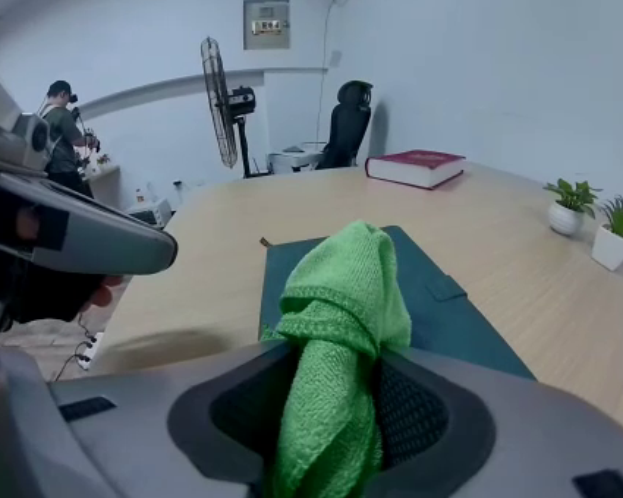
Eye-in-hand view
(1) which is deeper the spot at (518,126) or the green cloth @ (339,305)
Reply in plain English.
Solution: That would be the spot at (518,126).
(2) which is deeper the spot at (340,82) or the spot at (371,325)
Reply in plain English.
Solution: That would be the spot at (340,82).
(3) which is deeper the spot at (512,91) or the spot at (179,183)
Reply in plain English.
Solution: That would be the spot at (179,183).
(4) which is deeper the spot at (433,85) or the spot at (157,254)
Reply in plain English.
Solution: That would be the spot at (433,85).
